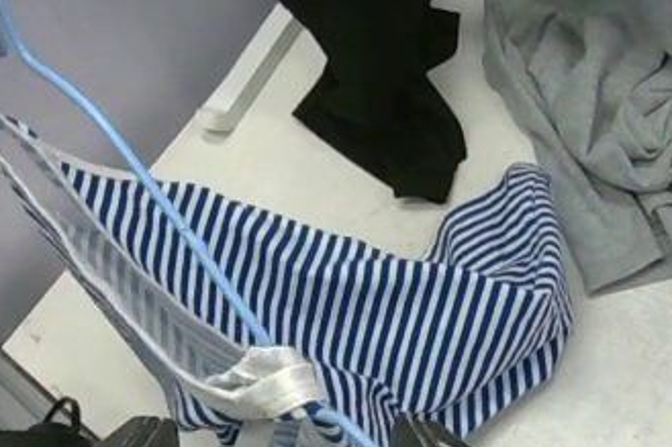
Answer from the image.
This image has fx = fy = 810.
Should the TCP slide left or right to align with the striped cloth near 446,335?
right
What's the approach distance from the fingertips to the striped cloth?
23.2 centimeters
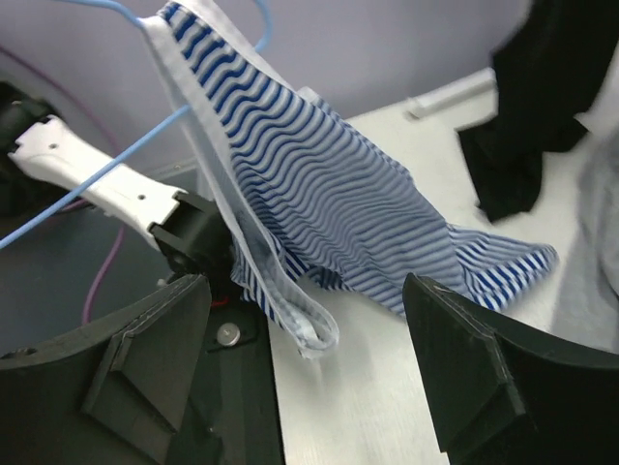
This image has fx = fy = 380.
Should the TCP slide left or right to align with the striped garment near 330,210?
right
What's the approach distance from the fingertips to the striped garment?
12.2 centimeters
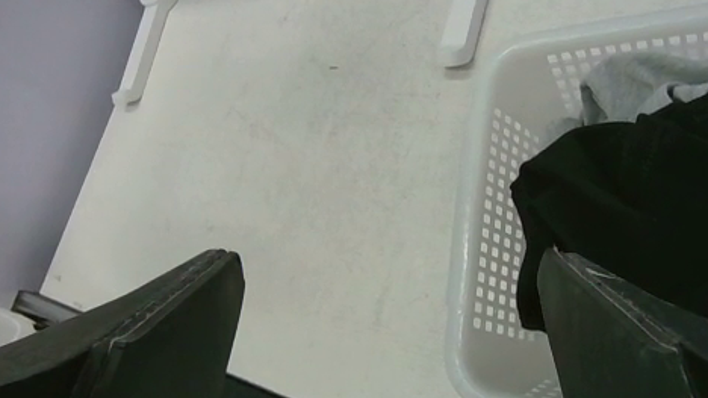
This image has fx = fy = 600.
Should the TCP slide left or right to align with the grey garment near 631,83?
right
What's the approach distance from the fingertips to the grey garment near 631,83?
21.3 centimeters
